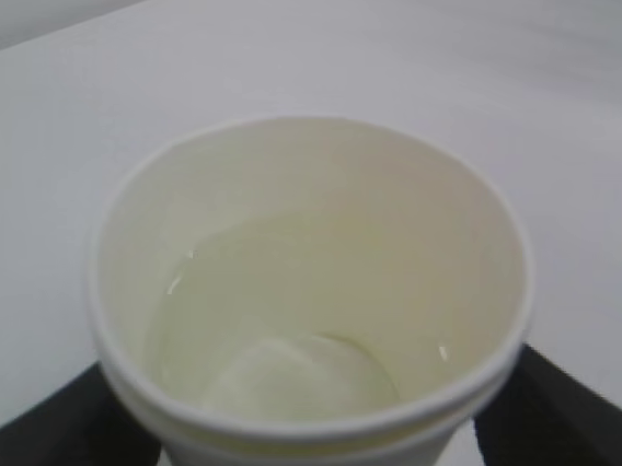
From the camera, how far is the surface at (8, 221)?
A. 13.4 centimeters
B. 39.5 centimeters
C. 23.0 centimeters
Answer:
C.
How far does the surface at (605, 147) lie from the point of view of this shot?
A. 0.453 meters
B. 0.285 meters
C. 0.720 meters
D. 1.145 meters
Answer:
B.
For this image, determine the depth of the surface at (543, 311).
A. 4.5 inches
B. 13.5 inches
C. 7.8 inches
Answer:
C.
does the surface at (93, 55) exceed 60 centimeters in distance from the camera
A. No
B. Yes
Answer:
A.
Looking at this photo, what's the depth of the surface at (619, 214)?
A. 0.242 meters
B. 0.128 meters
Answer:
A.
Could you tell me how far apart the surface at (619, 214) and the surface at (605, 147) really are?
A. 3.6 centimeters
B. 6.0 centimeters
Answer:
B.
